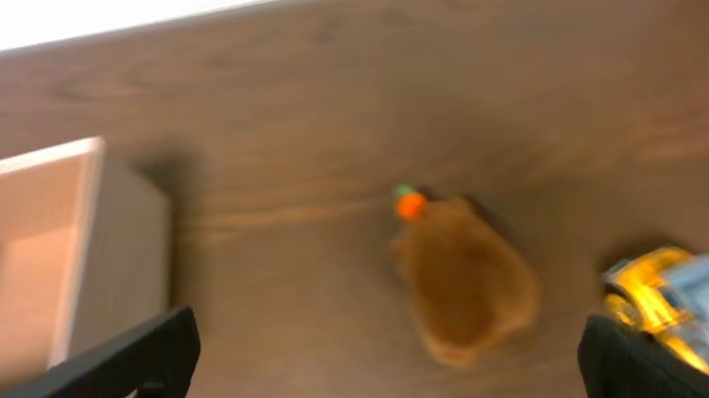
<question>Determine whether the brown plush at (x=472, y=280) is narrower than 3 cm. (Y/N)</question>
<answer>N</answer>
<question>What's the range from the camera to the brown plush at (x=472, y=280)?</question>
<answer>The camera is 0.254 m from the brown plush at (x=472, y=280).</answer>
